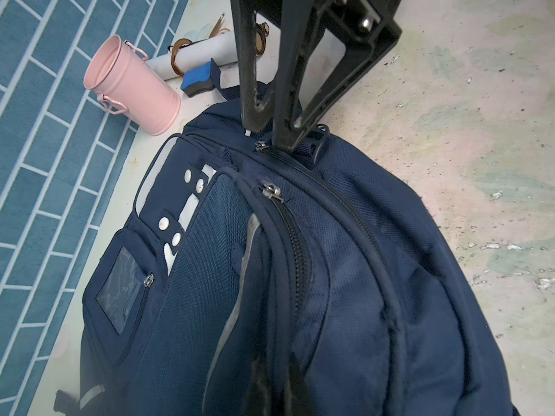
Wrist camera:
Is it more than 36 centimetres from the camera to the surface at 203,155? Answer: No.
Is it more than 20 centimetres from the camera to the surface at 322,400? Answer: No.
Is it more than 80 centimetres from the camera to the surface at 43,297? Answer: No.
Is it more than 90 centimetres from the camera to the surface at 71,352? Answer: No.
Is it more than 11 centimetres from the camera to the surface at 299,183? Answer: Yes.
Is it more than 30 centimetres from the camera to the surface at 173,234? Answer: No.
